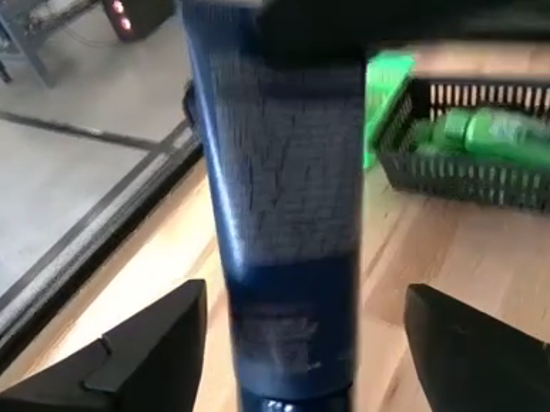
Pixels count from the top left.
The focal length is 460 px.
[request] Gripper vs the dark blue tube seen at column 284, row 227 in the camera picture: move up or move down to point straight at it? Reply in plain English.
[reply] Up, in its own frame.
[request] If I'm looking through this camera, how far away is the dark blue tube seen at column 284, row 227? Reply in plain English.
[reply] Its depth is about 94 millimeters.
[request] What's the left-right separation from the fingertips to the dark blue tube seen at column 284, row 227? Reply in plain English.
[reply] 6 millimeters to the left to line up with the dark blue tube seen at column 284, row 227.
